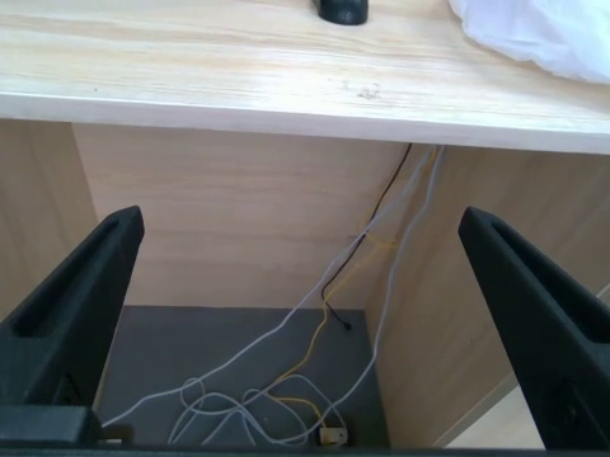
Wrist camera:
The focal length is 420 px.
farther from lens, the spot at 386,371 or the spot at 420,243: the spot at 386,371
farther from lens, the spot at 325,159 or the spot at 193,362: the spot at 193,362
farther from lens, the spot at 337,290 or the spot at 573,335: the spot at 337,290
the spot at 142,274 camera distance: 108.8 cm
